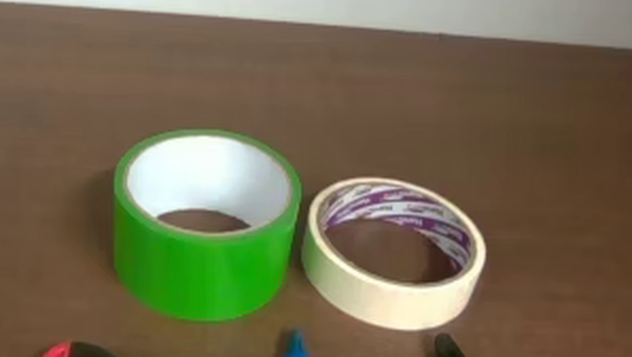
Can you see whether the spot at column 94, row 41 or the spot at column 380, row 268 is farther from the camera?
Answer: The spot at column 94, row 41.
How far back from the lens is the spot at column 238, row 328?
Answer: 12.7 in.
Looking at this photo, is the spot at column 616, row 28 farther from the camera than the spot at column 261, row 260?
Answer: Yes.
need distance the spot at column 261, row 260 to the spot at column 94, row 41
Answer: 11.9 in.
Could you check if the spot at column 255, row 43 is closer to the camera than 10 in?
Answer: No.
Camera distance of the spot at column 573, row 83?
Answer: 23.8 in.
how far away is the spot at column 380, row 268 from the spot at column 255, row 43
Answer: 10.7 in.
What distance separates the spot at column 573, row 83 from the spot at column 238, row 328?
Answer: 15.9 in.
